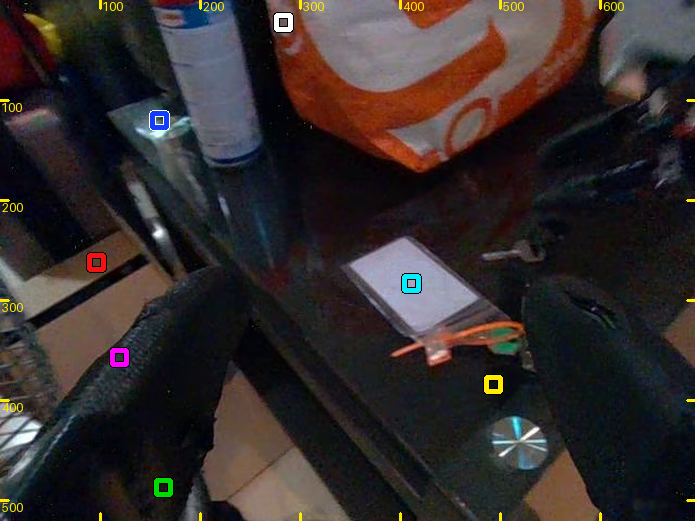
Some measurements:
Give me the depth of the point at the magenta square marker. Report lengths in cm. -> 6.4 cm or so.
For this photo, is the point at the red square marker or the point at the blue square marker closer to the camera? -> That would be the point at the blue square marker.
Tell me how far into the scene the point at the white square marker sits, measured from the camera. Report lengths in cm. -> Looks like 35.1 cm.
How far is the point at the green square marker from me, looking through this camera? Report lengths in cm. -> 6.5 cm.
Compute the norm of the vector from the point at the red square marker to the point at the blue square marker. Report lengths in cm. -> Estimated: 46.8 cm.
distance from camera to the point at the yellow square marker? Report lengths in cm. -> It's roughly 26.4 cm from the lens.
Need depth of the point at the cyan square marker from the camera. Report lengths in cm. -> Estimated at 31.3 cm.
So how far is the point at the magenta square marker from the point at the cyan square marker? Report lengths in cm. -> The distance is about 26.1 cm.
